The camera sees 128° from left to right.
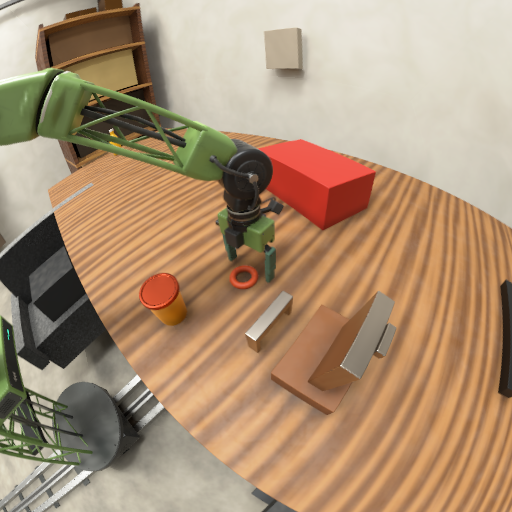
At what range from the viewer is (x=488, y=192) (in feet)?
3.22

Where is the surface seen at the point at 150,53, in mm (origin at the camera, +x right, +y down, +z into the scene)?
(-1478, -2836, 2070)

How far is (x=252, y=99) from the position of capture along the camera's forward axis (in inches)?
72.46

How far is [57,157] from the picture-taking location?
259.6 centimetres

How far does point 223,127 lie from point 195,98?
1.865 feet

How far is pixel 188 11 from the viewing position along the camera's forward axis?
4.518 ft

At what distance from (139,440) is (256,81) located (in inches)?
110.53

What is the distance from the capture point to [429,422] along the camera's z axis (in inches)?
9.93

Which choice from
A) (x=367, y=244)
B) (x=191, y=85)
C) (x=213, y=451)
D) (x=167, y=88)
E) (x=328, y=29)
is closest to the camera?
(x=213, y=451)

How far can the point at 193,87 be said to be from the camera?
2.13 metres

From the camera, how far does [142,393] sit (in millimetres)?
1028

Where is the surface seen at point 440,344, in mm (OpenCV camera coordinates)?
(398, 191, 355)

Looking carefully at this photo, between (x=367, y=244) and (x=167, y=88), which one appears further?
(x=167, y=88)

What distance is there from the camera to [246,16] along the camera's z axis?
121.7cm

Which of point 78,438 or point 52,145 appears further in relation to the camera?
point 52,145

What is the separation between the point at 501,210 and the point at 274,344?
6.251 ft

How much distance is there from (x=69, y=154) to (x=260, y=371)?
3104 millimetres

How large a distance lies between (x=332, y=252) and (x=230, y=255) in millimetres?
260

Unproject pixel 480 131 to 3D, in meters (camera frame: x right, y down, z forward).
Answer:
(1.462, -0.811, 0.809)

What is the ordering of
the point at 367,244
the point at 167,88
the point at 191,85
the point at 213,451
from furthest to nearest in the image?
the point at 167,88, the point at 191,85, the point at 367,244, the point at 213,451

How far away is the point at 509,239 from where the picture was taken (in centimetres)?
54.8

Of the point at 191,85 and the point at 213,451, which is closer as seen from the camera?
the point at 213,451

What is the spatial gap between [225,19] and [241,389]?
265.8 centimetres
